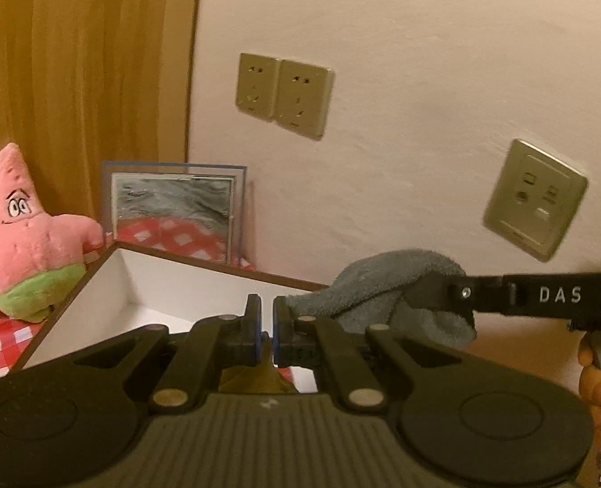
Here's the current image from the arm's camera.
nearer the camera? the surface at (70, 235) or the surface at (451, 391)
the surface at (451, 391)
nearer the camera? the surface at (456, 306) or the surface at (169, 105)
the surface at (456, 306)
nearer the camera? the surface at (62, 77) or the surface at (225, 3)
the surface at (62, 77)
How far do you reckon the surface at (169, 105) is from the surface at (225, 3)? Roughly is fine.
21 centimeters
Camera-to-surface at (12, 200) range? Roughly is fine.
33 centimeters
How far is it from the surface at (451, 391) over to the surface at (12, 200)? Roughly is fine.
51 centimeters
